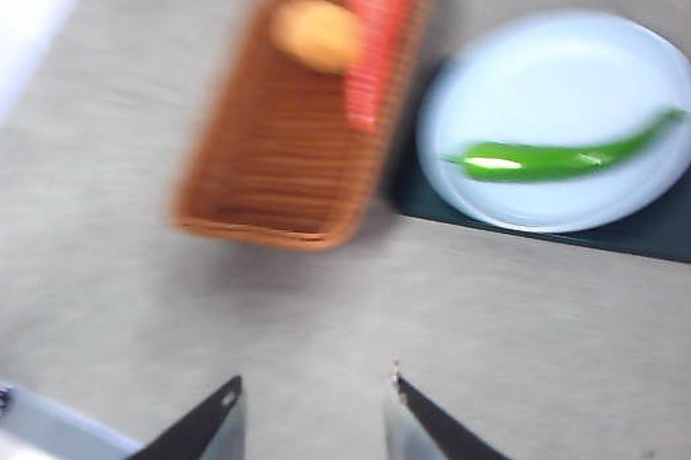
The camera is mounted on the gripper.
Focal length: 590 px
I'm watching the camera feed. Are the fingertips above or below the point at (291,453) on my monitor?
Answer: Above
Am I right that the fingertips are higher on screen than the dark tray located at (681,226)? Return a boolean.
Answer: False
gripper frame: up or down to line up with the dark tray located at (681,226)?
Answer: Down
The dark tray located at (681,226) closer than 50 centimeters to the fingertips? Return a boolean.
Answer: True
